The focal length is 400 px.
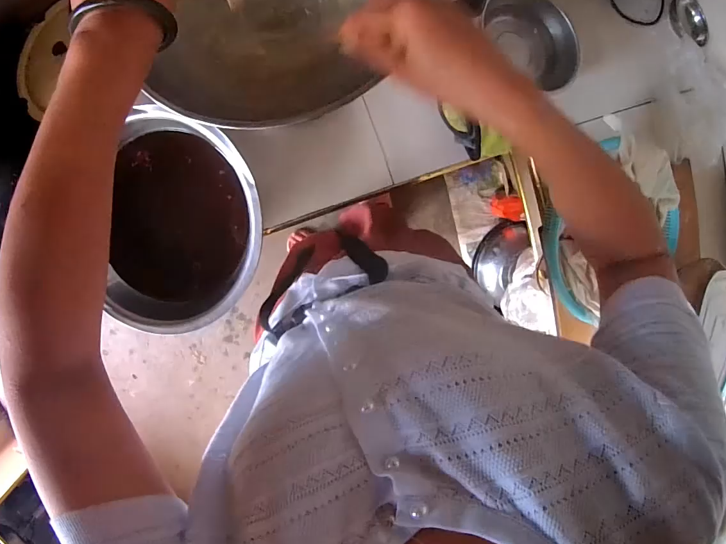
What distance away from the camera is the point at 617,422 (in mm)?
179

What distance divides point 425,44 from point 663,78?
2.342 feet

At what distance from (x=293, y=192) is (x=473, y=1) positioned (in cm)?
36.0

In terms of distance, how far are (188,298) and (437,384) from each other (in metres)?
0.42

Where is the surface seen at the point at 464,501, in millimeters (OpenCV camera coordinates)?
(56, 122, 179)

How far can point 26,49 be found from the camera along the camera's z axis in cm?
36.5

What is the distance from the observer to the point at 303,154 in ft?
1.77

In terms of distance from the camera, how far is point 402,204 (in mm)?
1455

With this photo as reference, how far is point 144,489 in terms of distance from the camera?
198 millimetres

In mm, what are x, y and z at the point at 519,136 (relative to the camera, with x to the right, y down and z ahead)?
(113, -92, 252)

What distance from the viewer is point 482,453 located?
0.615ft

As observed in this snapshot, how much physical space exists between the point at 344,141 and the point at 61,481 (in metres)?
0.51

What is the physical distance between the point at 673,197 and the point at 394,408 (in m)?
0.60

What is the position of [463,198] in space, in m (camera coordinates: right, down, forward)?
(0.370, -0.262, 1.397)

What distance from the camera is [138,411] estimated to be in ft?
5.23

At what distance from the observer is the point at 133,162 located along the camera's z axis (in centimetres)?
47.8

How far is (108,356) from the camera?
1.59m
